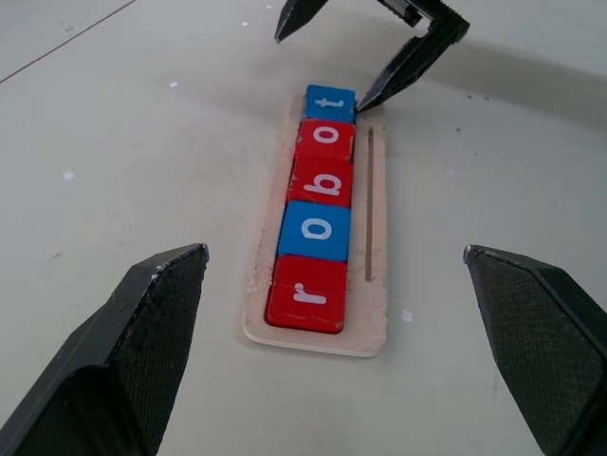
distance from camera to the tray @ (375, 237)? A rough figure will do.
Looks like 19 cm.
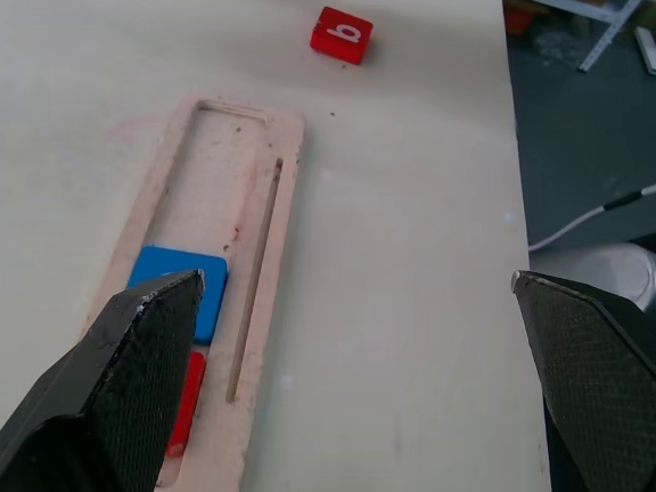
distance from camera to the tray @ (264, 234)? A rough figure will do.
Looks like 18 cm.
